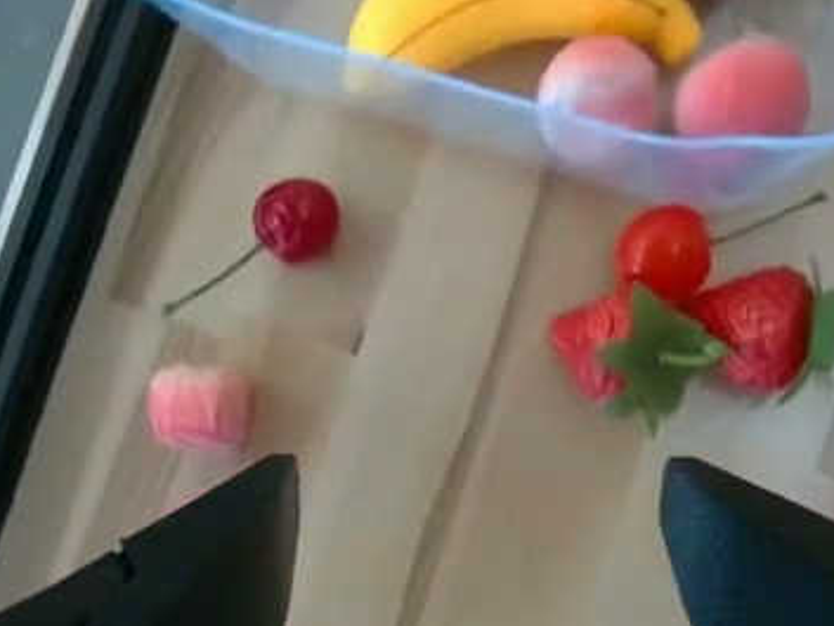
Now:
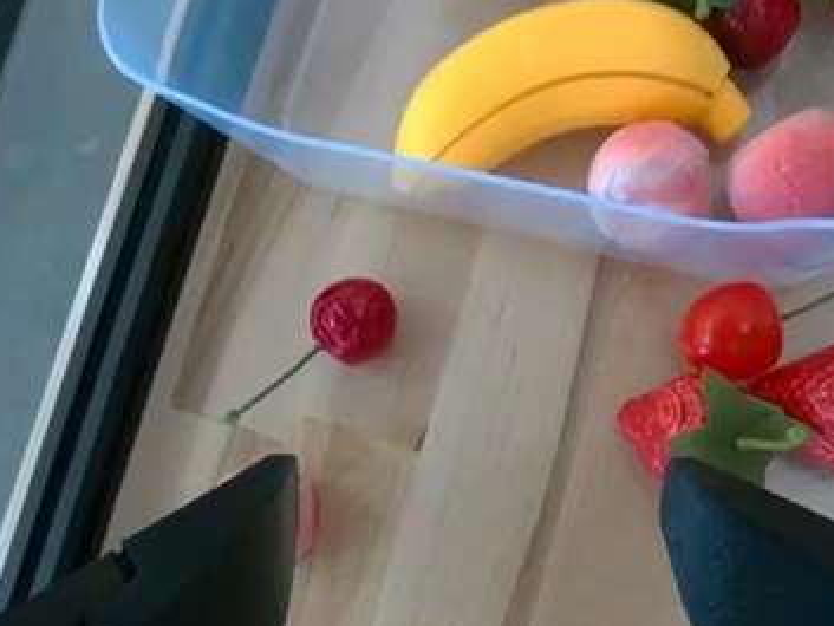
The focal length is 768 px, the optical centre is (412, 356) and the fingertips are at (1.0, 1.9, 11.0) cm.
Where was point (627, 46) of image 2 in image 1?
out of view
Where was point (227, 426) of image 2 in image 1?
[165, 320]
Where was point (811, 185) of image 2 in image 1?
[752, 109]
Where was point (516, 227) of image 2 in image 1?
[465, 135]
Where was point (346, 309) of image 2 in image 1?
[290, 208]
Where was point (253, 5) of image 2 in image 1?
out of view
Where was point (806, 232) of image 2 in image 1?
[744, 151]
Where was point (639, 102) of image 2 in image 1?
[594, 15]
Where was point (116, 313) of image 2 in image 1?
[54, 199]
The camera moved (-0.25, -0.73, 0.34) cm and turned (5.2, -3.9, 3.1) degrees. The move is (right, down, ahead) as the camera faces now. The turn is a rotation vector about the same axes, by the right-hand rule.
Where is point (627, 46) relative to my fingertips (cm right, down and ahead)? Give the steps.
In image 1: out of view, so can't triangulate
Estimated depth ≈ 19.8 cm
Right of the camera = (x − centre x) × depth / focal length = (627 − 412) × 19.8 / 768 = 5.5 cm
Down from the camera = (y − centre y) × depth / focal length = (46 − 356) × 19.8 / 768 = -8.0 cm
From the fingertips = (right, down, depth) − fingertips = (5.5, -8.0, 19.8) − (1.0, 1.9, 11.0) = (4.5, -9.9, 8.8) cm
Between the fingers? no
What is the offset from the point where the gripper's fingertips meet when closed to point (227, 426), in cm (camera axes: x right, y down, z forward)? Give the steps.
In image 1: (165, 320)
Lens distortion: small
Without the rotation = (165, 320) rotated by (-5.2, 3.9, -3.1) degrees = (222, 402)
Shift in y = 402 − 426 = -24 px
Pixels from centre = 402 − 356 = 46 px
Depth = (focal length × move down − pixels from centre × move ahead) / shift = (768 × (-0.73) − 46 × 0.34) / (-24) = (-560.64 − 15.64) / (-24) = -576.28 / (-24) = 24.0 cm
Right of the camera = (x − centre x) × depth / focal length = (227 − 412) × 24.0 / 768 = -5.8 cm
Down from the camera = (y − centre y) × depth / focal length = (426 − 356) × 24.0 / 768 = 2.2 cm
From the fingertips = (right, down, depth) − fingertips = (-5.8, 2.2, 24.0) − (1.0, 1.9, 11.0) = (-6.8, 0.3, 13.0) cm
Between the fingers? no
